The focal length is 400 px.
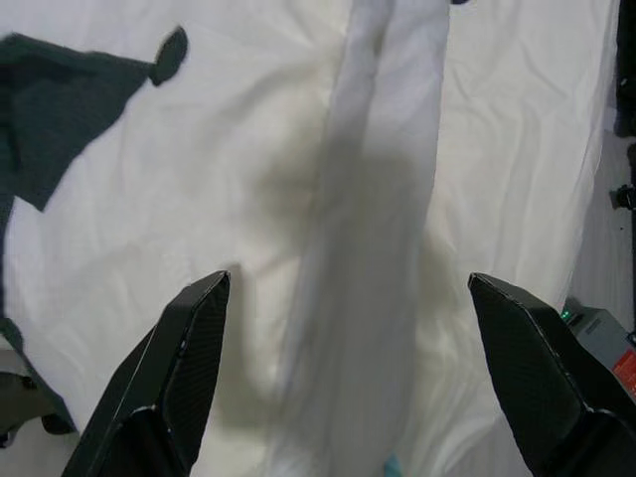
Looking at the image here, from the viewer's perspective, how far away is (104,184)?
136 mm

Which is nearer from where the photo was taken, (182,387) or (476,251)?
(182,387)

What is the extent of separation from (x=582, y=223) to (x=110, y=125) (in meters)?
0.283

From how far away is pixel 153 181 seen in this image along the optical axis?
0.425 feet

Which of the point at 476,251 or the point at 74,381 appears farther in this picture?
the point at 476,251

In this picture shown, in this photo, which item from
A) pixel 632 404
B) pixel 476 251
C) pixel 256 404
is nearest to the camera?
pixel 632 404

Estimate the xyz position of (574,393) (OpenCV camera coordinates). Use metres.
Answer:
(0.044, 0.028, 0.068)

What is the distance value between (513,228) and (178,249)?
20.9cm

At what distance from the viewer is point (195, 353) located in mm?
83

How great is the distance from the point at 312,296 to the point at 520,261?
0.183m

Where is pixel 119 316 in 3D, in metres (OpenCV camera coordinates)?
(-0.066, 0.028, 0.132)

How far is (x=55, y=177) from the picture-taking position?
139 millimetres

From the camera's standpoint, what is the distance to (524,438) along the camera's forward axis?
83mm

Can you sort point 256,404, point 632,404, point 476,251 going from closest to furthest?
point 632,404
point 256,404
point 476,251

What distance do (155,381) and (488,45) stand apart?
265 millimetres

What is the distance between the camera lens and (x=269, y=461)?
0.117m

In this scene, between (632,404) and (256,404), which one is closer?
(632,404)

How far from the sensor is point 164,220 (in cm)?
12.8

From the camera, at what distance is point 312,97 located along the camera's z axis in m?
0.126

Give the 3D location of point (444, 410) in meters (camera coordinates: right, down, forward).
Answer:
(0.073, 0.103, 0.231)

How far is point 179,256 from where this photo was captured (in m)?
0.126

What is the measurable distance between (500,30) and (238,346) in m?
0.250

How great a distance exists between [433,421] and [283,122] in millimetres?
190
